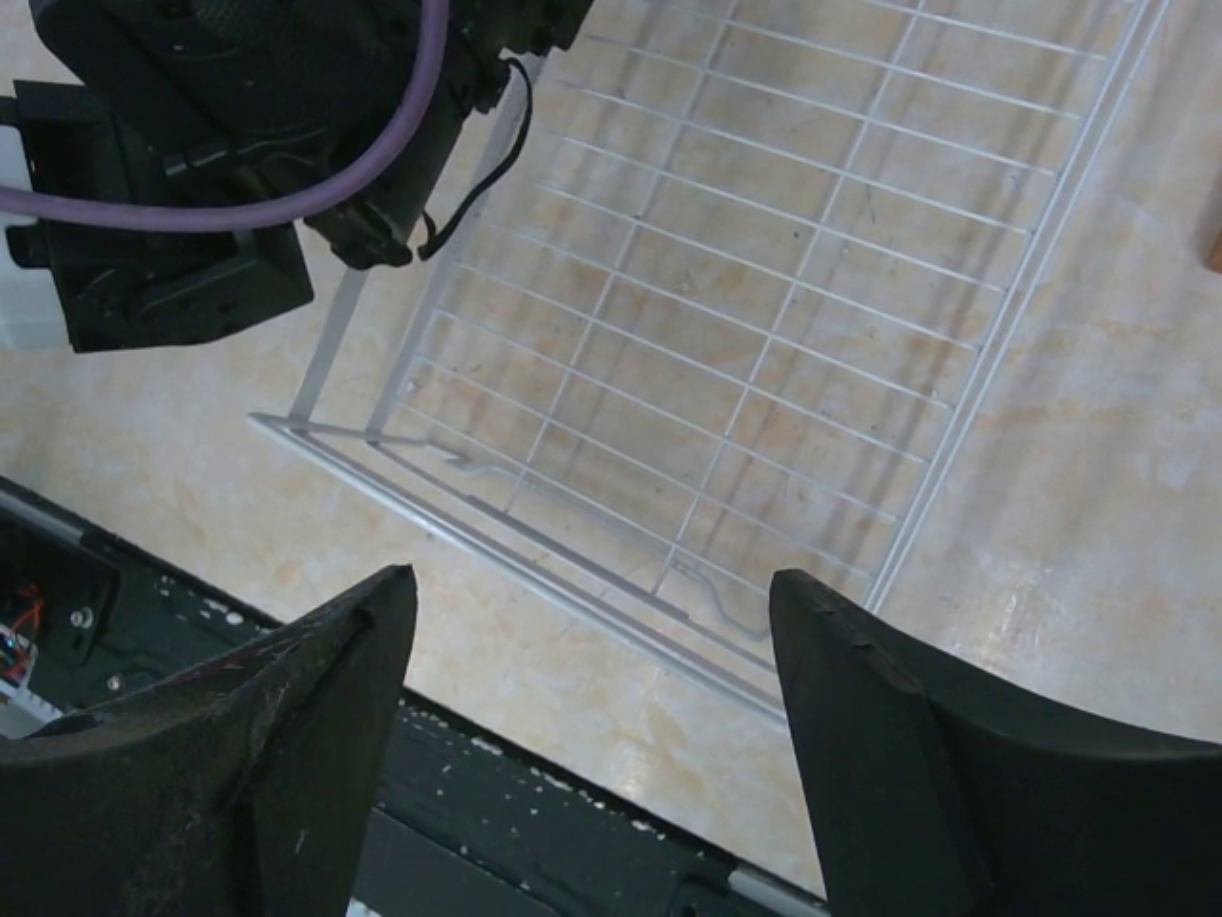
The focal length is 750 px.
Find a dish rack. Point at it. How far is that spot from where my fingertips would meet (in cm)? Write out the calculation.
Where the fingertips would meet: at (592, 566), depth ≈ 14.9 cm
Dish rack: at (697, 362), depth ≈ 39.5 cm
Ahead = object depth − fingertip depth = 39.5 − 14.9 = 24.6 cm
Right of the fingertips ≈ 5.0 cm
Down from the fingertips ≈ -7.4 cm
Distance = √(ahead² + right² + down²) = √(24.6² + 5.0² + (-7.4)²) = 26.2 cm
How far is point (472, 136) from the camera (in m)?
0.447
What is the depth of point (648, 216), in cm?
41.0
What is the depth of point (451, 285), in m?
0.444
